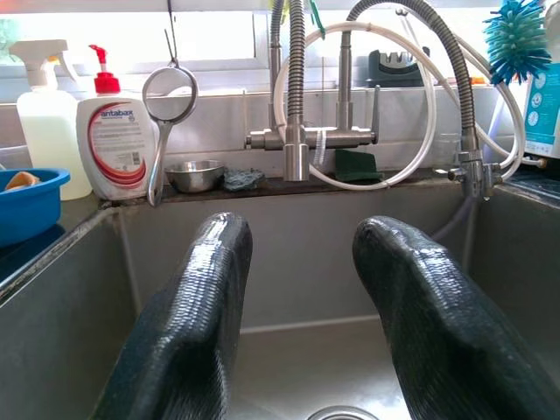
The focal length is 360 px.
Weighing point (86, 294) against point (389, 49) for camera distance, the nearer is point (86, 294).
The range offset of point (72, 332) beyond point (374, 263) is 24 cm.
The depth of point (55, 388) is 30 cm.
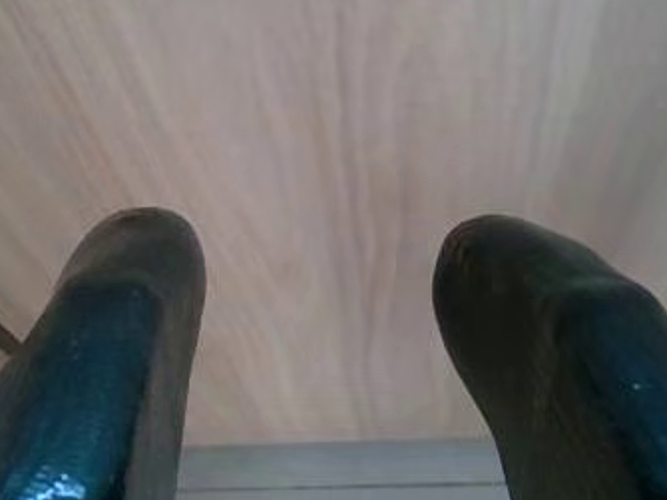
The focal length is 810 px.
Weighing point (36, 186) against point (476, 387) for camera distance, the nearer is point (476, 387).
The range offset of point (241, 349) beyond point (126, 180) is 17 cm.
The depth of point (365, 188) is 34 cm.
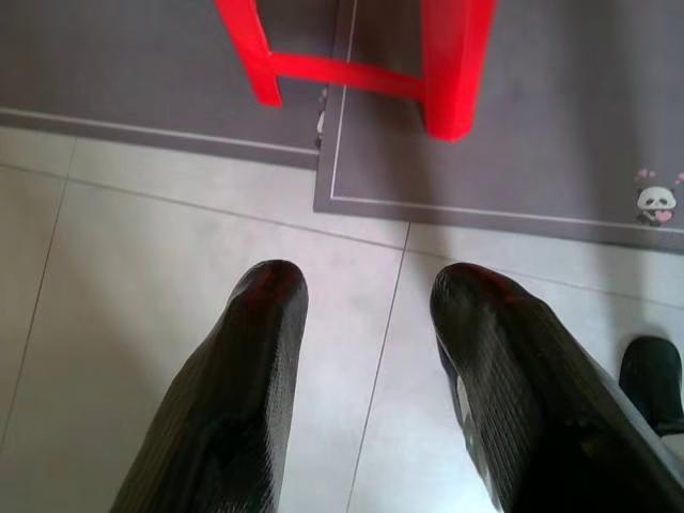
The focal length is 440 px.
Weighing point (384, 241) against point (20, 207) for camera distance, the nearer is point (384, 241).
The depth of point (422, 421) is 64 cm.
